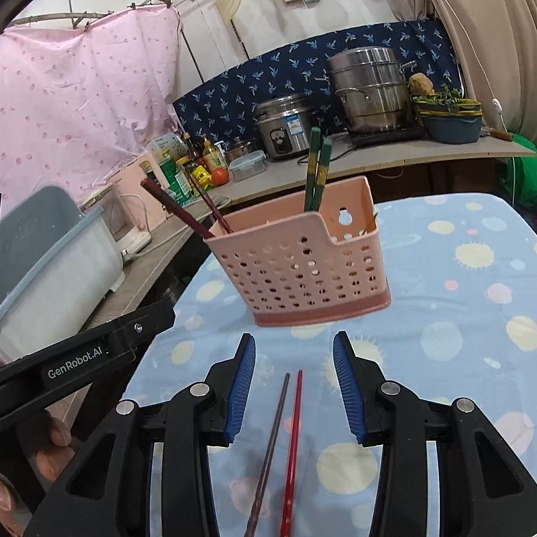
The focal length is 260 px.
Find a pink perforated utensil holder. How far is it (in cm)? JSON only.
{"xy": [298, 267], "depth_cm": 27.1}
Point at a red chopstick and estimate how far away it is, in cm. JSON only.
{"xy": [291, 487], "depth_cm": 17.0}
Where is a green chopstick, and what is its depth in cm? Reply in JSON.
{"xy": [316, 139], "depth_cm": 17.4}
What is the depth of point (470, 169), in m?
0.652
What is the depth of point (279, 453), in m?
0.203
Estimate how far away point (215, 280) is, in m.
0.488
